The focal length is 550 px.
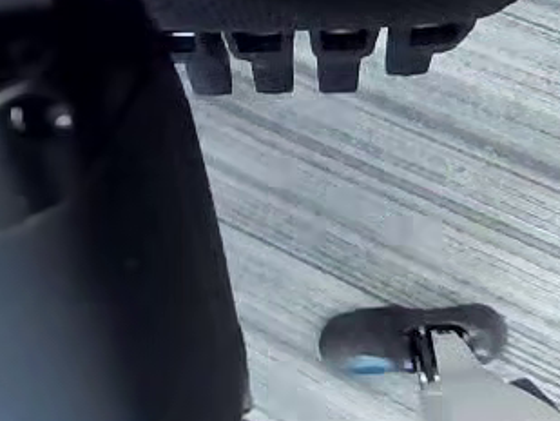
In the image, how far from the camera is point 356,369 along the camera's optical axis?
1.984ft

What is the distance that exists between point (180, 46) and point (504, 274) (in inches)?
21.66

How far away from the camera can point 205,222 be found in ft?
0.252

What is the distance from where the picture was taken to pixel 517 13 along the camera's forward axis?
53.0cm

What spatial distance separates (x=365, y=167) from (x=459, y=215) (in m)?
0.109

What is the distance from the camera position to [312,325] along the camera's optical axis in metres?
0.632

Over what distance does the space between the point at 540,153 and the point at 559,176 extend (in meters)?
0.029

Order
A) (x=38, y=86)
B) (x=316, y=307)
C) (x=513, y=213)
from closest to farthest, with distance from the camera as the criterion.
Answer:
(x=38, y=86) < (x=513, y=213) < (x=316, y=307)

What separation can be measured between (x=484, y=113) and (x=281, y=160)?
22.0 centimetres

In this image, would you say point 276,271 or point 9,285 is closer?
point 9,285

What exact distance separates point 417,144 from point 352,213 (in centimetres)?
10.2

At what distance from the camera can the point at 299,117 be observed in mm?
599

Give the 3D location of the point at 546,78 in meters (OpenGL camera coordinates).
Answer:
(0.265, 0.131, -0.534)

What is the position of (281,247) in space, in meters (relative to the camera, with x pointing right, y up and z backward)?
(0.002, -0.041, -0.627)

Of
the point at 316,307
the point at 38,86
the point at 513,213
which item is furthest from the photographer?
the point at 316,307

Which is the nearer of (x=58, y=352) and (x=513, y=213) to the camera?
(x=58, y=352)

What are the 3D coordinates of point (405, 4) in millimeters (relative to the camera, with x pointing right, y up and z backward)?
(16, 26, -67)

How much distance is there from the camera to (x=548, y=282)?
1.848 feet

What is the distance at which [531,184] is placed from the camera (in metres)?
0.553

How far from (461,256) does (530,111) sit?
0.164 metres

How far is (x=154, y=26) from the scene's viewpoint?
0.215 ft

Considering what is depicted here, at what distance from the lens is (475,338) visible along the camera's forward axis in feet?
1.824

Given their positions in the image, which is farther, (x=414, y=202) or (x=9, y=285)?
(x=414, y=202)
